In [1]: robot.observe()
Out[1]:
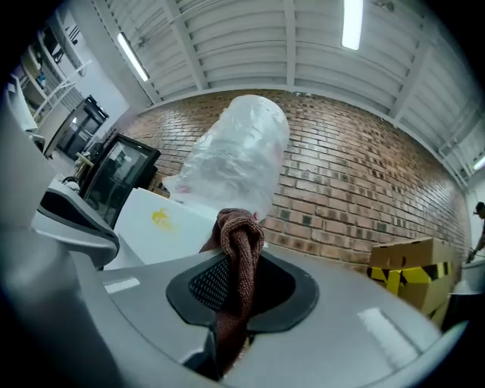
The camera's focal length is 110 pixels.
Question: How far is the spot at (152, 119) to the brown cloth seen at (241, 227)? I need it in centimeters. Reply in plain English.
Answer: That's roughly 246.7 cm.

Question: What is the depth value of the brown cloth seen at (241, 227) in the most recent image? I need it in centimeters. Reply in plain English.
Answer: Roughly 8.9 cm.

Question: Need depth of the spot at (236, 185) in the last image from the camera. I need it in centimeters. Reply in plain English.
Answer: It's about 22.3 cm away.

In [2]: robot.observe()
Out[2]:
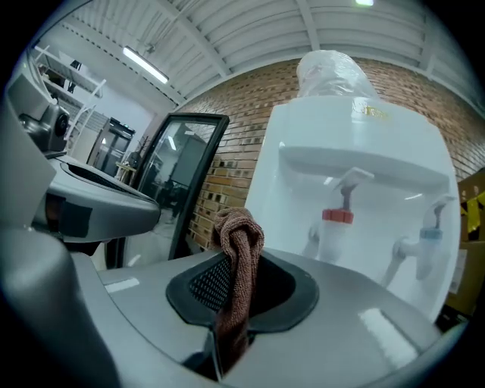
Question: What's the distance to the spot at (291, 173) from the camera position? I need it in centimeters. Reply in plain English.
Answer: 14.2 cm.

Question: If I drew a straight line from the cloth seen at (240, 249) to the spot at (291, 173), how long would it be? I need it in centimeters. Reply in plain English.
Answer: Roughly 11.2 cm in a straight line.

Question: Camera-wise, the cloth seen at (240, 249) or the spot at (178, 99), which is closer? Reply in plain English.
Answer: The cloth seen at (240, 249), by the look of it.

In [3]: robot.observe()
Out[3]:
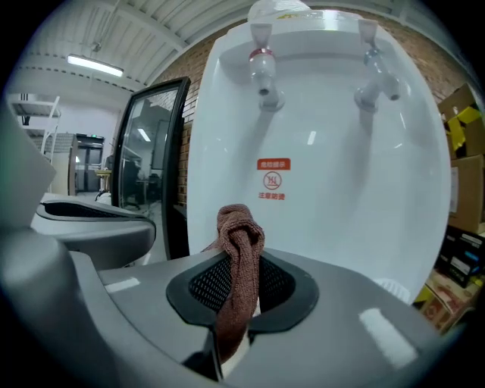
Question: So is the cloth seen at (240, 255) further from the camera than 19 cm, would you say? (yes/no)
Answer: No

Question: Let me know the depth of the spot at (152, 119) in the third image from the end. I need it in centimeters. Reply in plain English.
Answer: Estimated at 147.8 cm.

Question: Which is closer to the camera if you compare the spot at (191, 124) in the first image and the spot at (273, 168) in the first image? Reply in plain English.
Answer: Going with the spot at (273, 168) in the first image.

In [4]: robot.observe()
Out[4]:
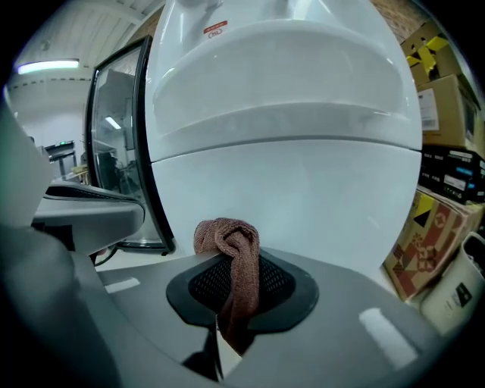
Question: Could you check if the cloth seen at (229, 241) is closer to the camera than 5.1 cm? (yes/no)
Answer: No

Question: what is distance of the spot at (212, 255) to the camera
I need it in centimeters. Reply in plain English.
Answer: It's about 8.3 cm away.

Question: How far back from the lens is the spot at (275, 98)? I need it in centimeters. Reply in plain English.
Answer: That's 6.0 cm.

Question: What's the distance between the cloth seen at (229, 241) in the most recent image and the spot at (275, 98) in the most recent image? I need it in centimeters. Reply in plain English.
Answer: 10.6 cm or so.

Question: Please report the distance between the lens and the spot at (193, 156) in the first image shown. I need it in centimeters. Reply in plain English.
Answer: About 25.5 cm.

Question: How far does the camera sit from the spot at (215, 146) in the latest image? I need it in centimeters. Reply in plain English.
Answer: I'd say 8.5 cm.

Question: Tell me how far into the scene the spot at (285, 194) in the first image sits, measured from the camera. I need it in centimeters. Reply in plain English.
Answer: Somewhere near 57.0 cm.

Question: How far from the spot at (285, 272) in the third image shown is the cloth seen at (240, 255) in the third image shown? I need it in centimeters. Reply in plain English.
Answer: About 3.6 cm, straight-line.

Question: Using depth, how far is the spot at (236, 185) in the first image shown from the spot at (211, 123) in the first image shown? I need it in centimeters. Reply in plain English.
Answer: Around 101.7 cm, point to point.

